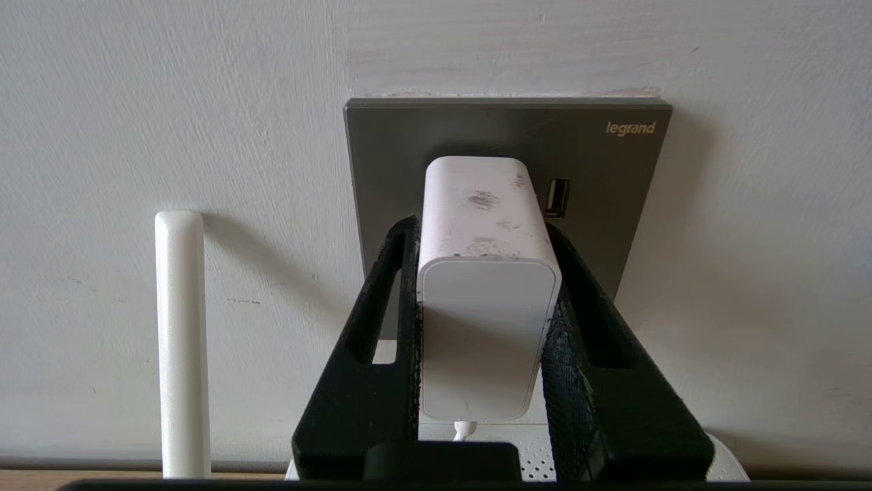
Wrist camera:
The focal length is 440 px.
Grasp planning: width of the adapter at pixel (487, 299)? Approximately 3.1 centimetres.
